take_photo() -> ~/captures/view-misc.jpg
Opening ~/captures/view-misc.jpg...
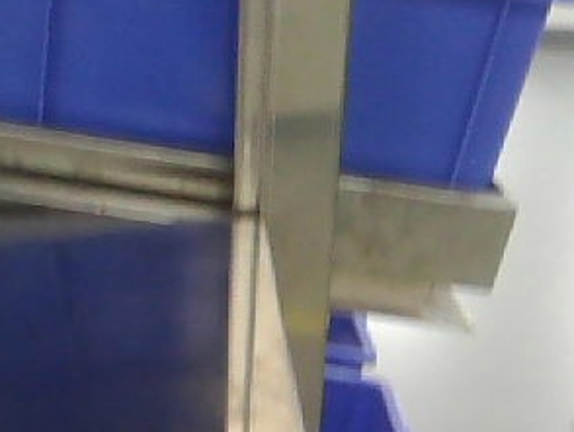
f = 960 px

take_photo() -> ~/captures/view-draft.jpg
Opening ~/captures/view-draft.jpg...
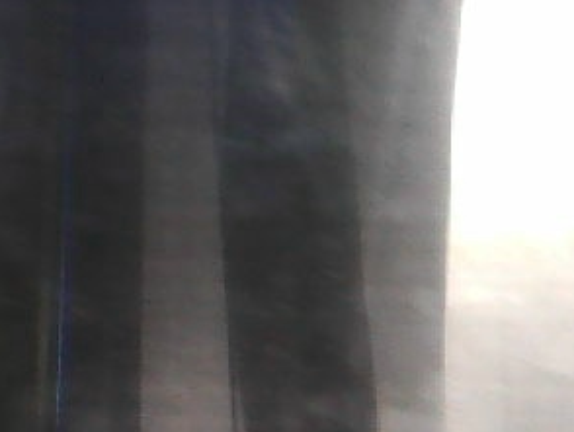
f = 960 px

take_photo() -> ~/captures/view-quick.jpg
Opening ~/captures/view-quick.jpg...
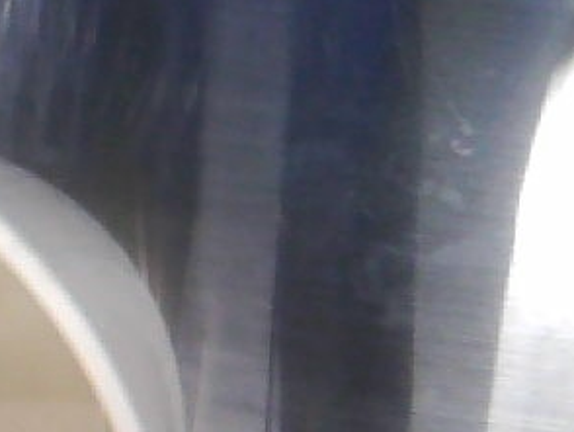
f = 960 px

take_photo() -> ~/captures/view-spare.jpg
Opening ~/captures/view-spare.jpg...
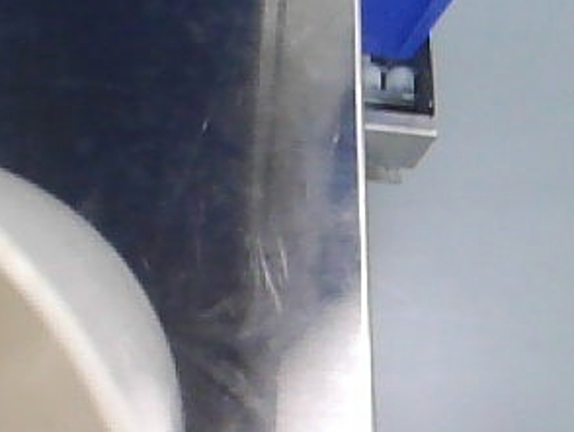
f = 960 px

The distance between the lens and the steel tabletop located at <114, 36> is 32.6 cm.
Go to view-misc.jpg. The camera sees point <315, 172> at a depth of 60.7 cm.
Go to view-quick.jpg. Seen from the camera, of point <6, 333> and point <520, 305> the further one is point <520, 305>.
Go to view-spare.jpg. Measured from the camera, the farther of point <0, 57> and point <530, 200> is point <530, 200>.
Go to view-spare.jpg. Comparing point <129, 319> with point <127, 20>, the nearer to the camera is point <129, 319>.
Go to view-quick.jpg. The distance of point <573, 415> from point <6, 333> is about 13.7 cm.
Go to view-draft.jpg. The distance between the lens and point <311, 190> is 25.0 cm.
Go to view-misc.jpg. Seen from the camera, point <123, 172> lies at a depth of 62.0 cm.
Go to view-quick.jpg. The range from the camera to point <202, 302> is 23.3 cm.
